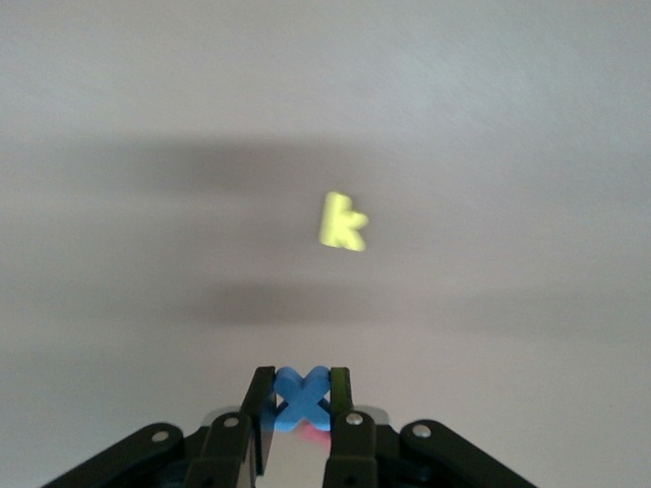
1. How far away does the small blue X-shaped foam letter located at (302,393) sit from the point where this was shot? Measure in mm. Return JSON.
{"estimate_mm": 147}
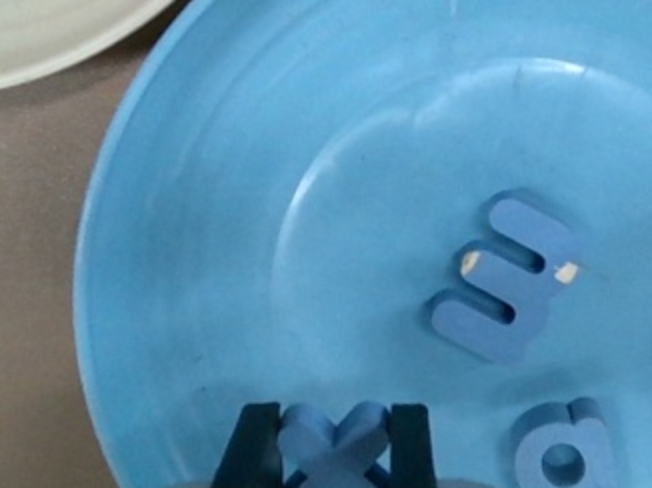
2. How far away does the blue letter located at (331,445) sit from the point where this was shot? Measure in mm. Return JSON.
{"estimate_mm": 149}
